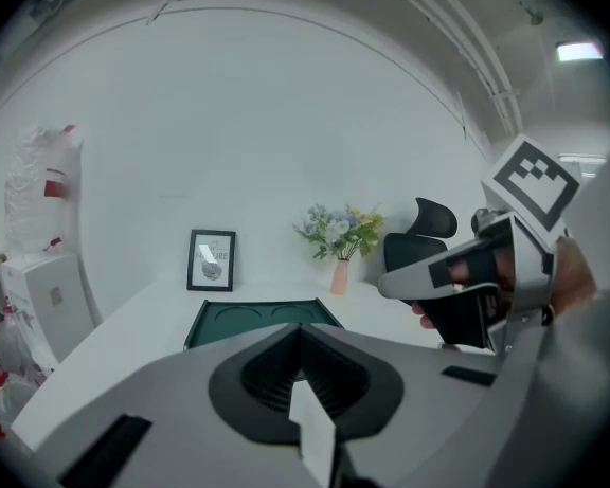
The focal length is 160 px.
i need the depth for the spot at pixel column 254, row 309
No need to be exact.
29 cm.
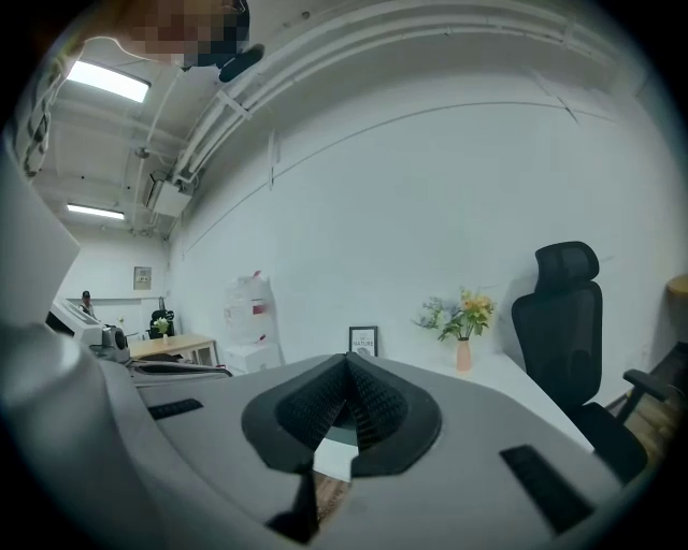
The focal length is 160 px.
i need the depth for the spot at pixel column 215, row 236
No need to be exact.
162 cm.
